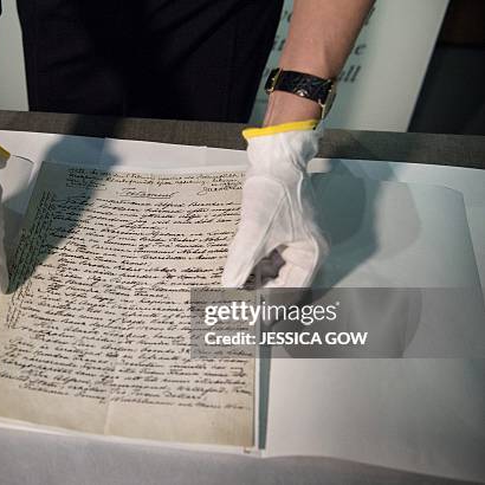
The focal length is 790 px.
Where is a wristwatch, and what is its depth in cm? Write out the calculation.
Position in the image: (303, 86)
Edge pixels: (269, 76), (334, 96)
Span in pixels = sqrt((334 - 269)^2 + (96 - 76)^2) = 68 px
Physical span ≈ 6.6 cm
Depth = focal length * physical span / span in pixels = 790 * 6.6 / 68 = 76.7 cm
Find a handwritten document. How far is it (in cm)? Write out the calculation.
Position in the image: (117, 310)
Edge pixels: (101, 433), (136, 173)
Span in pixels = sqrt((136 - 101)^2 + (433 - 173)^2) = 262 px
Physical span ≈ 24.0 cm
Depth = focal length * physical span / span in pixels = 790 * 24.0 / 262 = 72.4 cm
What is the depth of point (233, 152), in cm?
89.0
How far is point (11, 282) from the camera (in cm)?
75.0
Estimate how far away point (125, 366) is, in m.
0.694
